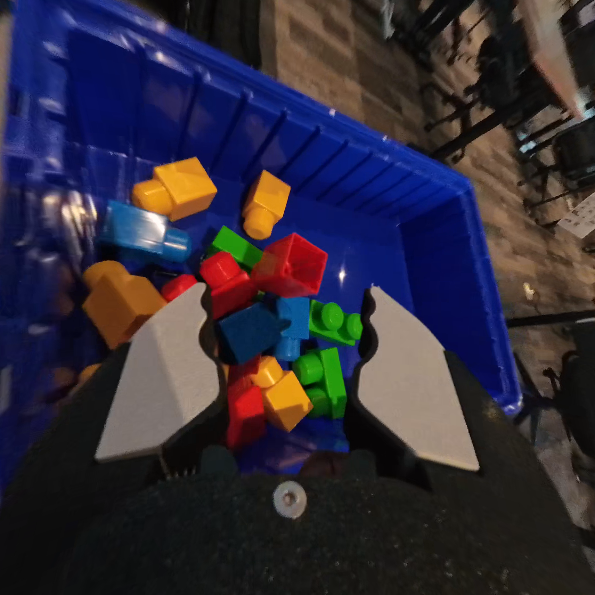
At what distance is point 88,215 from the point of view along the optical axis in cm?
19.8

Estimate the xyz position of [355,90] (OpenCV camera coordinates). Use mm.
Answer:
(370, -1344, 1866)

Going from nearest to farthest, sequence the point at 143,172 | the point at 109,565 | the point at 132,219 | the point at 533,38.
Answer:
the point at 109,565 < the point at 132,219 < the point at 143,172 < the point at 533,38

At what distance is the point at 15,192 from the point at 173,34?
0.13m

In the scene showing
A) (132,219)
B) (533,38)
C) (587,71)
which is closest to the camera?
(132,219)

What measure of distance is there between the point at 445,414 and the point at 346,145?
247 millimetres

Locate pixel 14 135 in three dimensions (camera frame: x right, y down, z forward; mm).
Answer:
(-117, -67, 112)

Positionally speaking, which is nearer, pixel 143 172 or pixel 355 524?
pixel 355 524

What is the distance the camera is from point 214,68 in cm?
18.0

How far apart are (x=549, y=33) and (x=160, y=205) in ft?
8.51

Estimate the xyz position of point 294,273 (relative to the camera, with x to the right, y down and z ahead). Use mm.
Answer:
(-3, -18, 211)

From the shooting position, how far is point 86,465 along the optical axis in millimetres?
55

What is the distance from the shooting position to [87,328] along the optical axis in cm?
18.9

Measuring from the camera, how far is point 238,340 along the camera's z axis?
18.4 centimetres

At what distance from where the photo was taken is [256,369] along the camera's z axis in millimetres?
220

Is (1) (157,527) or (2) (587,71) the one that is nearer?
(1) (157,527)

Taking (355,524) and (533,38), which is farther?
(533,38)

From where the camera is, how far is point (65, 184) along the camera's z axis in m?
0.13

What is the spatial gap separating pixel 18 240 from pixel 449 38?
424.0 cm

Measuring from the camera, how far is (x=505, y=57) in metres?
1.62

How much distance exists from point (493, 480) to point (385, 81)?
8.798ft

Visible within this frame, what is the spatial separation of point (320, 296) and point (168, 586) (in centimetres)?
28.5

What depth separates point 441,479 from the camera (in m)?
0.06
